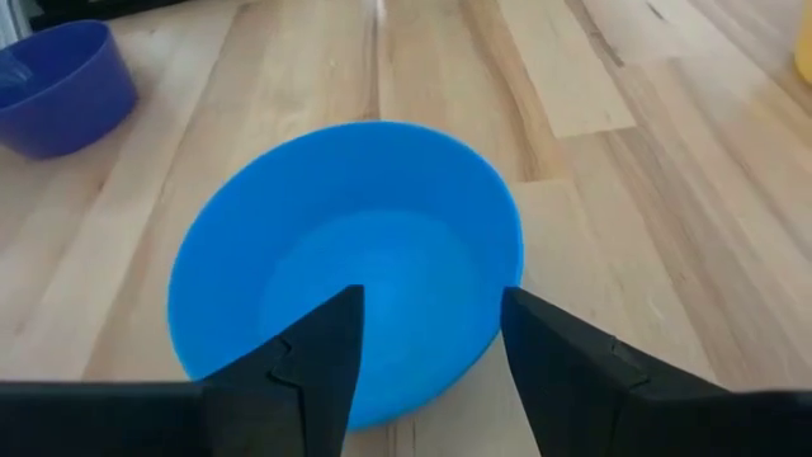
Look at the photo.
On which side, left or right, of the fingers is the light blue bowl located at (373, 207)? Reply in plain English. The light blue bowl located at (373, 207) is positioned to the gripper's left.
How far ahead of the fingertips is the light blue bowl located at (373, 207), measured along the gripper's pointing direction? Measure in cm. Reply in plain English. Along where the gripper points, the separation between its tips and the light blue bowl located at (373, 207) is 8.4 cm.
